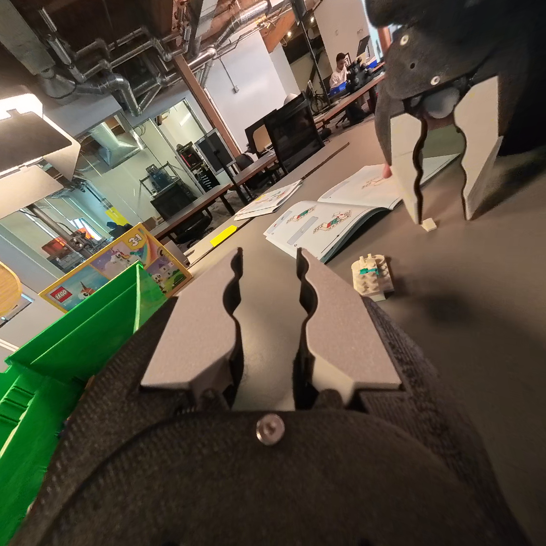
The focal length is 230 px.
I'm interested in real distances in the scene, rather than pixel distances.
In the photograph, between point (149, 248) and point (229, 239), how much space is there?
0.600 feet

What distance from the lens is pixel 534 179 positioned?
205 mm

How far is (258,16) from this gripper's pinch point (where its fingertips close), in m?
6.97

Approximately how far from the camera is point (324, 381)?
0.07m

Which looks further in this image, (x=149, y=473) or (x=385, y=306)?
(x=385, y=306)

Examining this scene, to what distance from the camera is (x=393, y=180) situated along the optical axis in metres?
0.34

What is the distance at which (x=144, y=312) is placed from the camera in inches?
7.45

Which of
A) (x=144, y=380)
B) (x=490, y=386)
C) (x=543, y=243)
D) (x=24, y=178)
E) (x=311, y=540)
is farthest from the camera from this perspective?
(x=24, y=178)

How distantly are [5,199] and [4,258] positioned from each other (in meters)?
5.04

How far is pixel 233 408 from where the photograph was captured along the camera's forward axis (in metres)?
0.19

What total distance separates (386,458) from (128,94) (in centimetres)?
565.1

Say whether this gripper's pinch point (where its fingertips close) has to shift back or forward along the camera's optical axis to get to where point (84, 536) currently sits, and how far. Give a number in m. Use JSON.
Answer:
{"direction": "back", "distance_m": 0.115}

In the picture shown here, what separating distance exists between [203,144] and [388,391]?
235.4 cm

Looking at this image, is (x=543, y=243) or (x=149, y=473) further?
(x=543, y=243)

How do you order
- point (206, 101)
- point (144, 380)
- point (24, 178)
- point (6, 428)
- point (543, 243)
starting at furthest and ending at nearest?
point (206, 101)
point (24, 178)
point (6, 428)
point (543, 243)
point (144, 380)

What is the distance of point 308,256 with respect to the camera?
12.4 centimetres

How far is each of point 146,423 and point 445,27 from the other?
290 mm

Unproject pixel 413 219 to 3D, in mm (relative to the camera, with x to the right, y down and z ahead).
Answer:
(142, -54, 230)

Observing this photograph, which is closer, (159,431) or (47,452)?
(159,431)

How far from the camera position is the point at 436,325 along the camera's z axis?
6.08 inches

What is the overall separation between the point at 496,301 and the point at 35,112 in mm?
714

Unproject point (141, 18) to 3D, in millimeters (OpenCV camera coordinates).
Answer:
(-2110, -4080, 3674)

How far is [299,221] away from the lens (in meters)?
0.36

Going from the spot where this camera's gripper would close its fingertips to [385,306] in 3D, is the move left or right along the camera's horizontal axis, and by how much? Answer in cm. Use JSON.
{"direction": "right", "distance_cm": 9.1}

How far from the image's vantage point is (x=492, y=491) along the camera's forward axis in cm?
4.5

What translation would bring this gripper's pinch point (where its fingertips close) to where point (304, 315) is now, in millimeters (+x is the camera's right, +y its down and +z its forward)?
(31, 58, 75)

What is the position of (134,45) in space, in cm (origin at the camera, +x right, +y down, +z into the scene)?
(-231.9, -381.1, 383.9)
